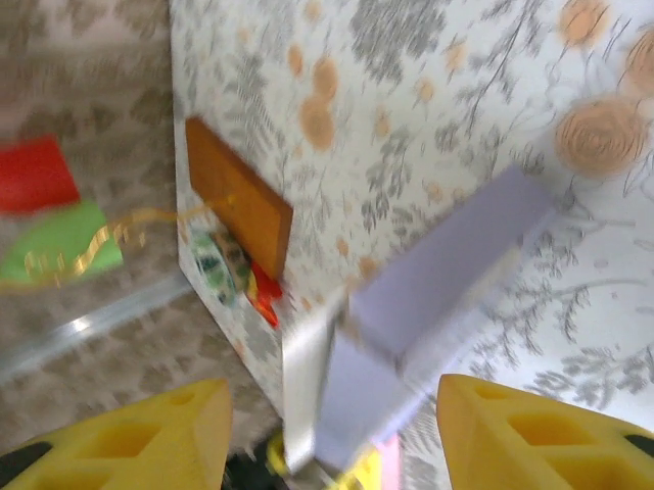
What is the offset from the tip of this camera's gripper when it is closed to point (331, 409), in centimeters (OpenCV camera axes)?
(0.0, 4.5, 10.2)

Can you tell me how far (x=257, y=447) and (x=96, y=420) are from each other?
0.224 meters

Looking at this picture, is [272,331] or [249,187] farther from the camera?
[272,331]

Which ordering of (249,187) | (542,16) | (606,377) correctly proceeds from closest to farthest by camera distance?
(542,16)
(606,377)
(249,187)

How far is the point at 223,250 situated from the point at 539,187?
40.0cm

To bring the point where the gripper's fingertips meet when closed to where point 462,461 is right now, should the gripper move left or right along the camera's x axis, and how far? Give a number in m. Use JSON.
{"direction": "right", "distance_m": 0.025}

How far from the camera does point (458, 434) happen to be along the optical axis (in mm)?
80

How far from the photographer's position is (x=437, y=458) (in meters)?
0.422

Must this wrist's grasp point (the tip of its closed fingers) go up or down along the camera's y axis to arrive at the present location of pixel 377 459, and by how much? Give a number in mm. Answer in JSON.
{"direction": "down", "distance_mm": 109}

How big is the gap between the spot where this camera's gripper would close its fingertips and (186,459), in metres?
0.037

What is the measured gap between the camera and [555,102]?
20.3 cm

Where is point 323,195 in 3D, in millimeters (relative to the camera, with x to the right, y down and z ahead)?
(-6, -48, 387)

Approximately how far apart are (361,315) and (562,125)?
0.500ft

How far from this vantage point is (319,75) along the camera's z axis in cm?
32.4

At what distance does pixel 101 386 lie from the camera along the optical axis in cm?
81.3

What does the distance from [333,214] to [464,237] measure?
219mm

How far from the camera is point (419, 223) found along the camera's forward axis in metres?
0.308

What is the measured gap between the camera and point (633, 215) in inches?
7.75

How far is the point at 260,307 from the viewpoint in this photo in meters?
0.538

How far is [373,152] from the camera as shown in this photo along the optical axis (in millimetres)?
314

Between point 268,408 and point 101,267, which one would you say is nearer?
point 101,267

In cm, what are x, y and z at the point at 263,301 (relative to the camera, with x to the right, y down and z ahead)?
(-8.7, 7.4, 51.8)

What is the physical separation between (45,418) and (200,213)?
20.25 inches

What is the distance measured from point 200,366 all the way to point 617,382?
821mm

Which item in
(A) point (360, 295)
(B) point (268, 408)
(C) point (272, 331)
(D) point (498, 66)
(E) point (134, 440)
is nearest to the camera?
(E) point (134, 440)

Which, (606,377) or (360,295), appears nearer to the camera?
(360,295)

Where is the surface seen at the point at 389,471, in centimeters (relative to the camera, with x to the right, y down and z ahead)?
(7.2, 27.4, 47.8)
